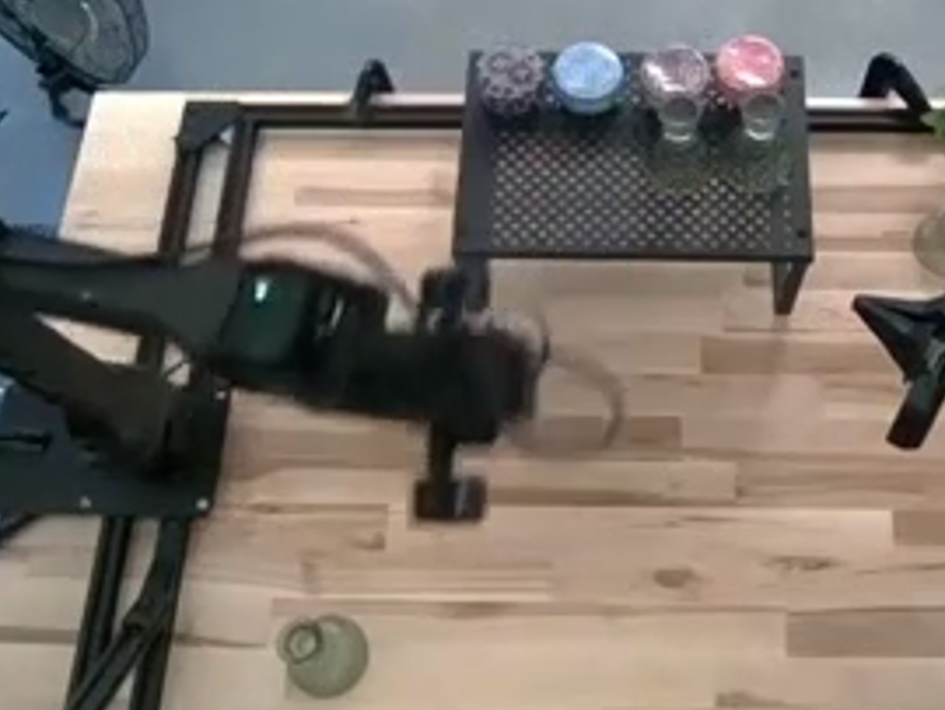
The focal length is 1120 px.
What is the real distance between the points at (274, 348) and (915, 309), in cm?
52.9
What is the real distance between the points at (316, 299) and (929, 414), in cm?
46.8
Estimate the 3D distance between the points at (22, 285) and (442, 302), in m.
0.26
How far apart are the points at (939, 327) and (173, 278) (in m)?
0.60
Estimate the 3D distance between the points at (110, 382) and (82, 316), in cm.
26.2
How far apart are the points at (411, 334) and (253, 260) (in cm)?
10.3
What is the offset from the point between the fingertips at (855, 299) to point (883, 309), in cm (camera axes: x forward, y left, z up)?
-1.6, -2.0, -0.9
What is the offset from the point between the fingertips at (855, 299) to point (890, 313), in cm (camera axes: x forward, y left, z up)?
-1.9, -2.5, -1.1
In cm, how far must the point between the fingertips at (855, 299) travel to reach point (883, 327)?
3.5
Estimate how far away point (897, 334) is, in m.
0.92
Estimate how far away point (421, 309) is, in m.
0.79
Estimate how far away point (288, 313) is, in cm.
62.9
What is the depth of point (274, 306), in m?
0.63
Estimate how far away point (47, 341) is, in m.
0.81
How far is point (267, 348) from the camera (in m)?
0.62
